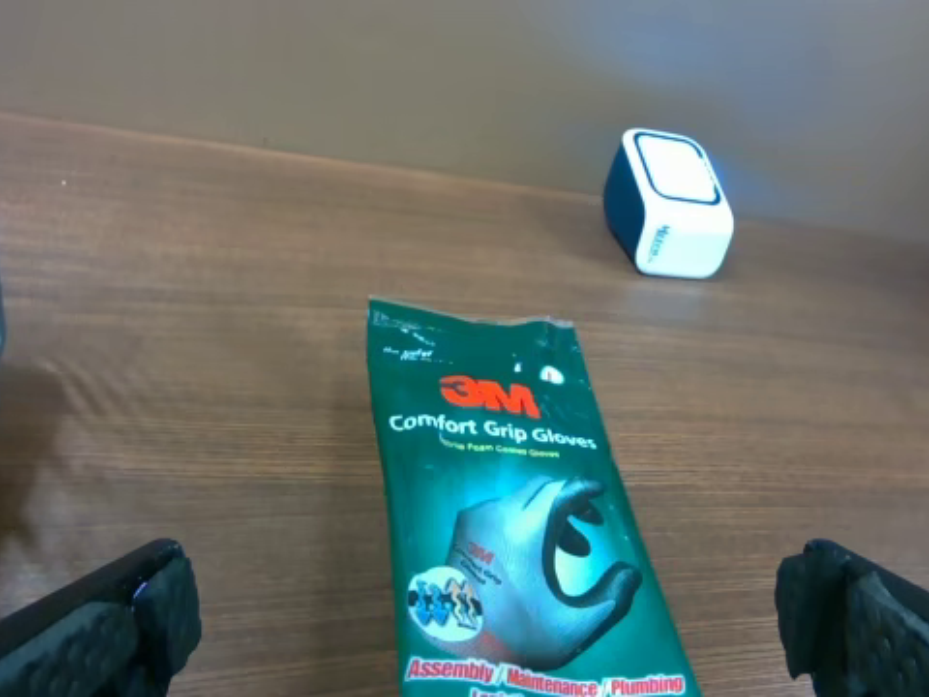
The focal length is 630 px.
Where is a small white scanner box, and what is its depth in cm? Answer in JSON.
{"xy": [664, 202], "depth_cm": 52.5}
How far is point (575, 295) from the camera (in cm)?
49.7
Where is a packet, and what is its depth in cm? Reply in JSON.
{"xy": [531, 606], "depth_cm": 24.9}
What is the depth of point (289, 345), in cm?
37.5
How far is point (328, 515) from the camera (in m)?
0.29
